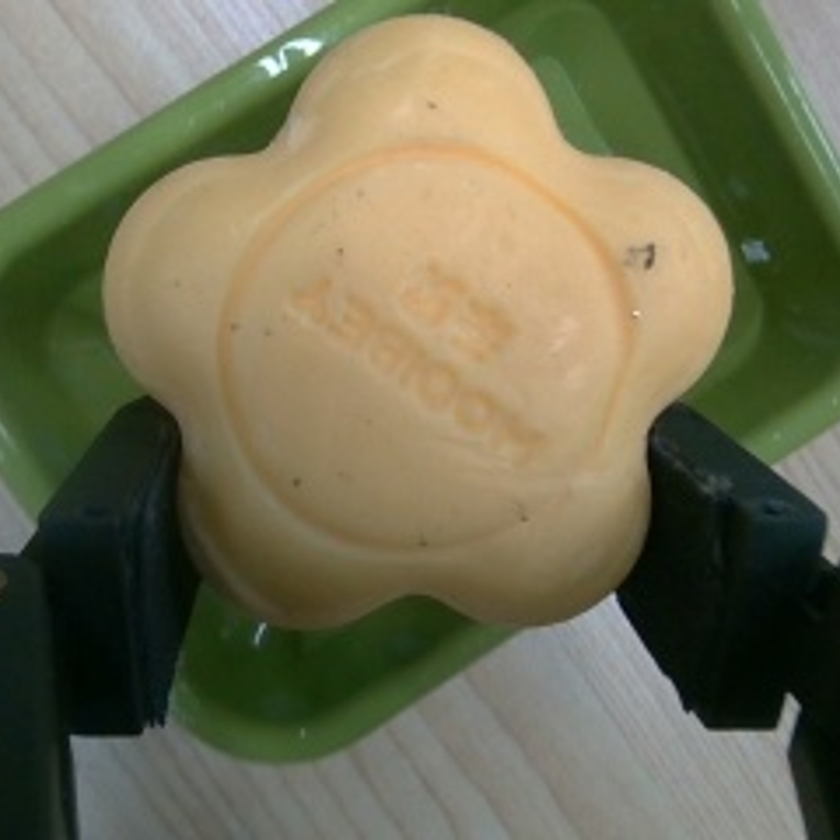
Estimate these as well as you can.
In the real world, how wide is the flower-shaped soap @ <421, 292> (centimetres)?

Probably around 5.8 cm.

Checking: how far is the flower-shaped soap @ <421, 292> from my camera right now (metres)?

That's 0.065 m.

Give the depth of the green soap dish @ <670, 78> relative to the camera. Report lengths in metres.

It's 0.113 m away.

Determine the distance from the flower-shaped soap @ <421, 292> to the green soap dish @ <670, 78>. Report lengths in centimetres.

Best guess: 7.5 cm.

